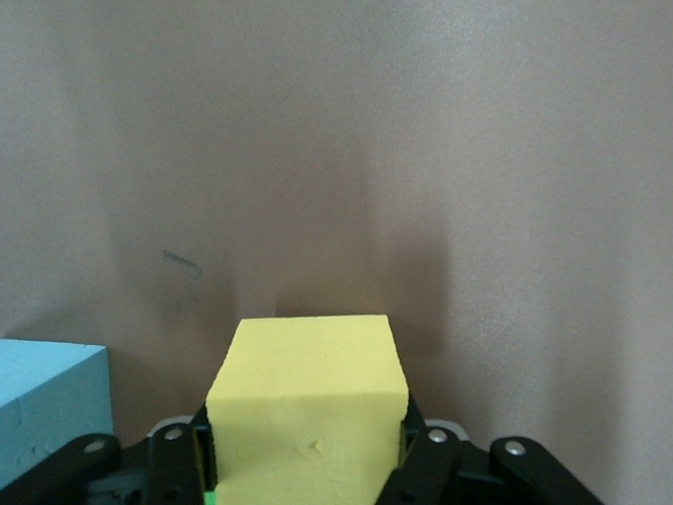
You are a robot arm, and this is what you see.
Input: the yellow block seen at (306, 395) vs pixel (110, 219), which is further away
Format: JSON
Output: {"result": "pixel (110, 219)"}
Input: In this picture, how far from the camera is the light blue block seen at (47, 404) in m? Format: JSON
Output: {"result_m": 0.163}
Input: Checking: how far is the yellow block seen at (306, 395) from the light blue block seen at (47, 404) in m? Format: JSON
Output: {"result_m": 0.117}
Input: what is distance of pixel (189, 69) to the camera
(Unit: m) Format: JSON
Output: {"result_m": 0.170}
Input: Say which is nearer to the lens: pixel (574, 81) or pixel (443, 387). Format: JSON
Output: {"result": "pixel (574, 81)"}
Input: Give an estimate of the distance between pixel (574, 81) and pixel (110, 219). (Unit: m) Format: JSON
Output: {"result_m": 0.202}
